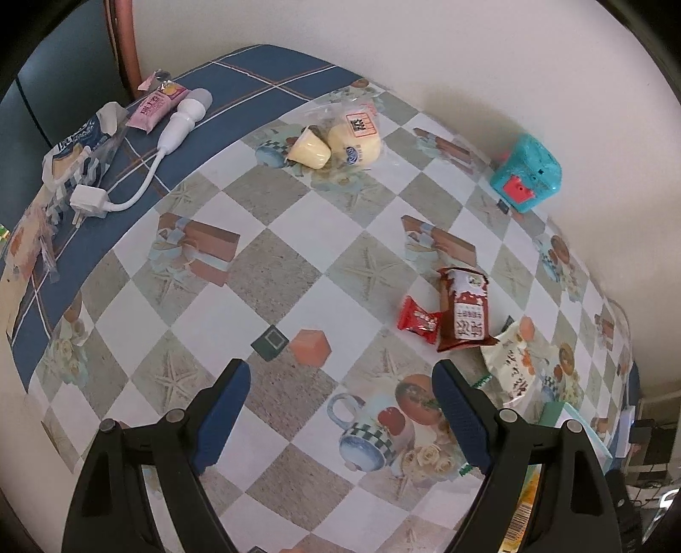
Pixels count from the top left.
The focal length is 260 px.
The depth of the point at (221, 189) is 8.9 in.
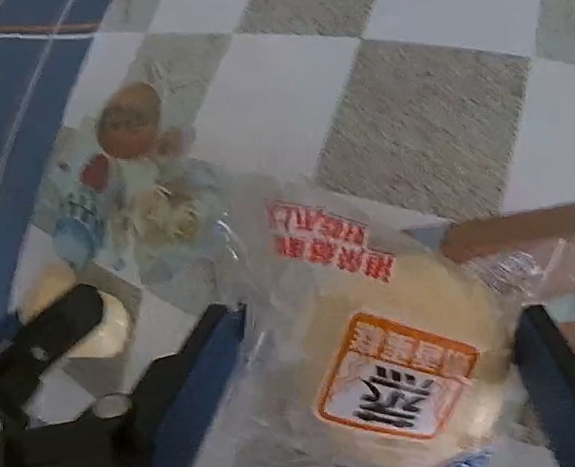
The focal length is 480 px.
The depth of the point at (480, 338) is 3.9 in.
